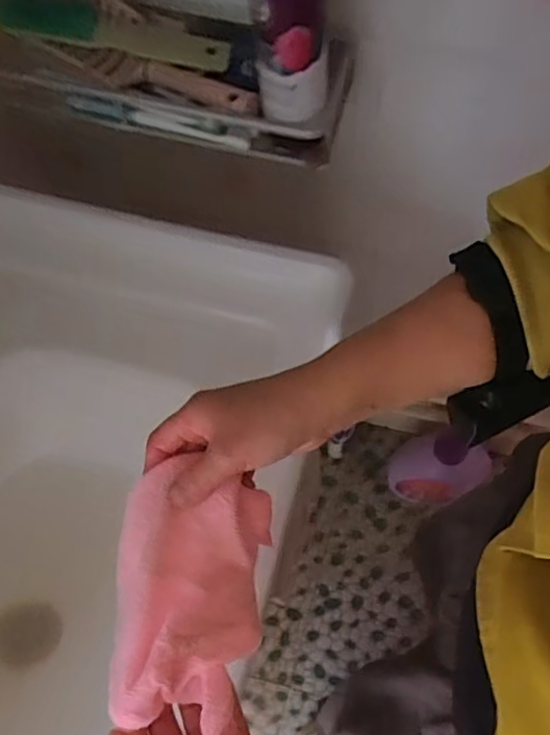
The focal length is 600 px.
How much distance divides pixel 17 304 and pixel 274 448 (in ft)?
1.283

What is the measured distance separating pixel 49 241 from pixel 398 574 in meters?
0.963

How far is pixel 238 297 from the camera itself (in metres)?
0.620

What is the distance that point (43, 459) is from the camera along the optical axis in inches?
26.40

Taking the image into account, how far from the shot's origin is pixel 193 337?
2.079 ft

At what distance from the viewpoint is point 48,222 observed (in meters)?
0.638

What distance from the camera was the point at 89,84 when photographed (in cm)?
62.4

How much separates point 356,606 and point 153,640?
3.268 ft

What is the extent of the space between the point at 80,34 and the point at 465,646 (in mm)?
624

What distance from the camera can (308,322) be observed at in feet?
1.963

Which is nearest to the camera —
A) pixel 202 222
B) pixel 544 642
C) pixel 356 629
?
pixel 544 642

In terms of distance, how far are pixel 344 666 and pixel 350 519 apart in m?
0.309

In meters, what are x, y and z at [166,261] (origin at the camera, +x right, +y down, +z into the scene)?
(-0.105, -0.099, 0.628)

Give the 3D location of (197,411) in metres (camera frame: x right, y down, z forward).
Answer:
(-0.045, 0.029, 0.365)

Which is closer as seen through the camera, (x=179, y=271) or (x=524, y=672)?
(x=524, y=672)

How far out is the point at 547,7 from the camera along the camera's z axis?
501mm

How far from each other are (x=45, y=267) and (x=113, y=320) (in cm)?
8.2

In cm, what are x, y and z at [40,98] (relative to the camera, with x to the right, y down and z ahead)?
(-21.7, -24.4, 63.4)

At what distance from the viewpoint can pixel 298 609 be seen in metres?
1.208

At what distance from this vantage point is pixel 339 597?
1.221m

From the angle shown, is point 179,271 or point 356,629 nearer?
point 179,271

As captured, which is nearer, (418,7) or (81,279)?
(418,7)

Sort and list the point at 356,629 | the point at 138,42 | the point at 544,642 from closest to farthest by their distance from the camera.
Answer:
the point at 544,642 → the point at 138,42 → the point at 356,629
